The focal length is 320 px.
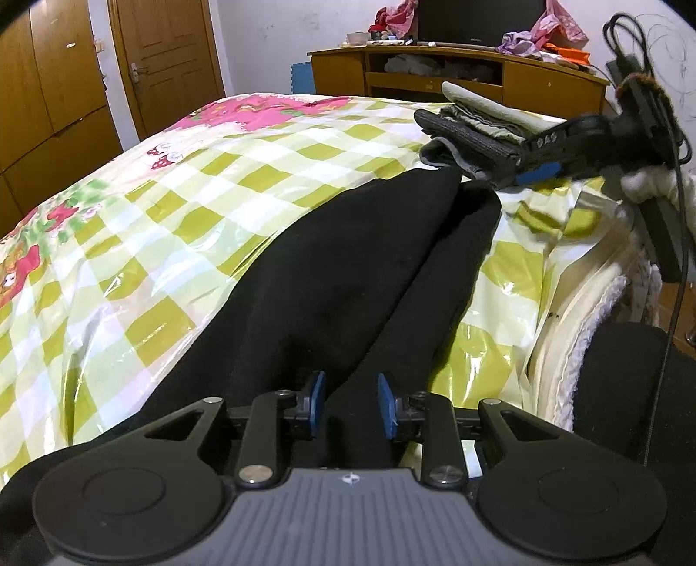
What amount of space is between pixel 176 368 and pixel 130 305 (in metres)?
0.128

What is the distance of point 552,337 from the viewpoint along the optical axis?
18.2cm

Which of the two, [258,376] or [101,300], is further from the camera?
[101,300]

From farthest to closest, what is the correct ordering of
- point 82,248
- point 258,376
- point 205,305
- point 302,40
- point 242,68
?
point 242,68 → point 302,40 → point 82,248 → point 205,305 → point 258,376

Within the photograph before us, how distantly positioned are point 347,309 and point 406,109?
2.108 ft

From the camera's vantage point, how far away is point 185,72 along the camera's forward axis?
6.693 feet

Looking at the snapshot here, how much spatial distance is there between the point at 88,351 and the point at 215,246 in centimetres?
16.8

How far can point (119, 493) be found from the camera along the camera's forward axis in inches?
1.67

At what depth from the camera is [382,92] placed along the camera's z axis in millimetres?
1186

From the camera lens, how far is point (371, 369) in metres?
0.165

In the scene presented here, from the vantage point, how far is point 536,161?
0.228m

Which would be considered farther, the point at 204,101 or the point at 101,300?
the point at 204,101

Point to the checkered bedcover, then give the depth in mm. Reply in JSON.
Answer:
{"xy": [173, 209], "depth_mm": 385}

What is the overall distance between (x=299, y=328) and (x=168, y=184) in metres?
0.431

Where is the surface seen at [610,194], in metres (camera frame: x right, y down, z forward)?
(0.225, -0.091, 0.205)

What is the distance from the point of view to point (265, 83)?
7.039ft

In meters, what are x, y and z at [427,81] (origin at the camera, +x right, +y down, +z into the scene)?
(0.295, -0.842, 1.029)

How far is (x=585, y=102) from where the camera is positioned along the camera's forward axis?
26.89 inches
